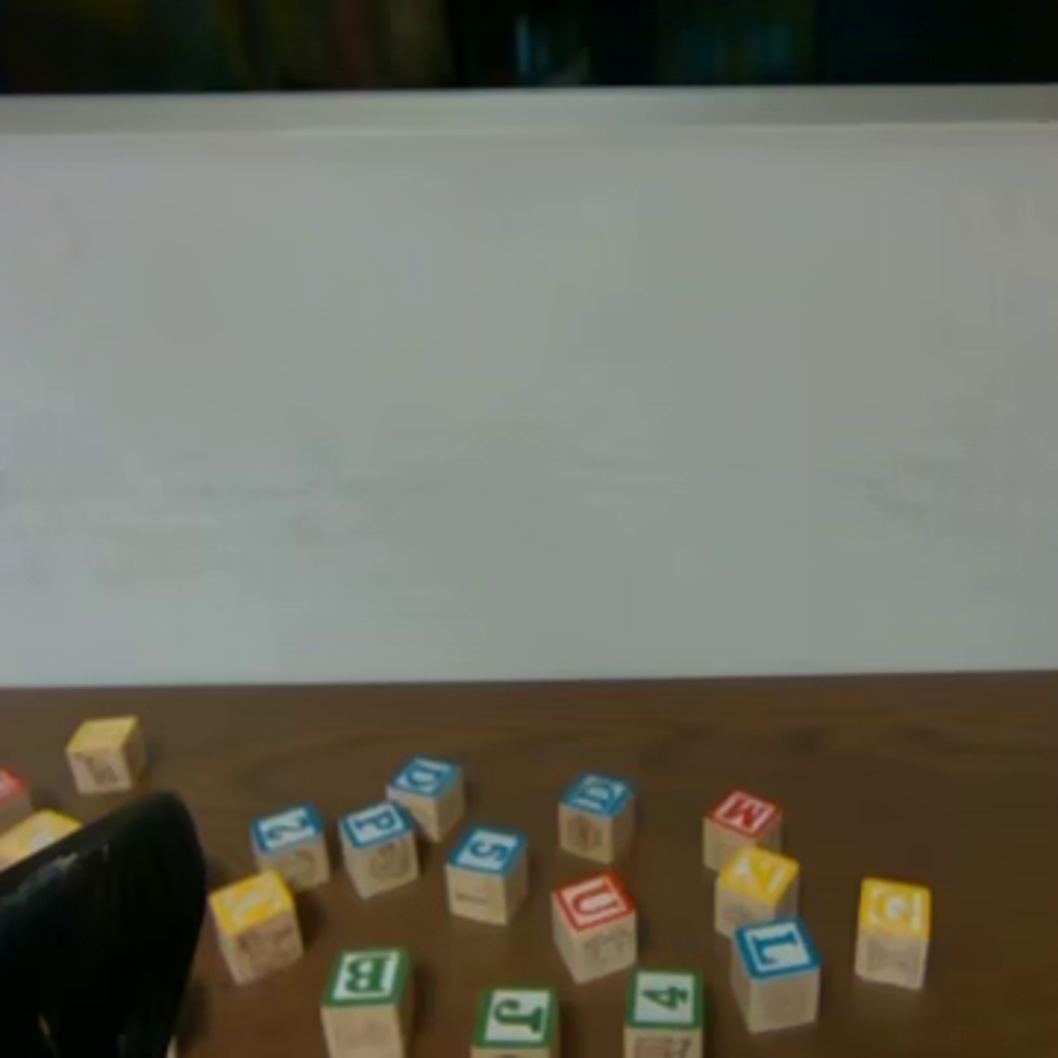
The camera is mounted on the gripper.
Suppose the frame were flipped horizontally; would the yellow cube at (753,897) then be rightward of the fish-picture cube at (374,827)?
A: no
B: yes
A
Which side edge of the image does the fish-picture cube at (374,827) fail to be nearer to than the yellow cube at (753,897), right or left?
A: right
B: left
A
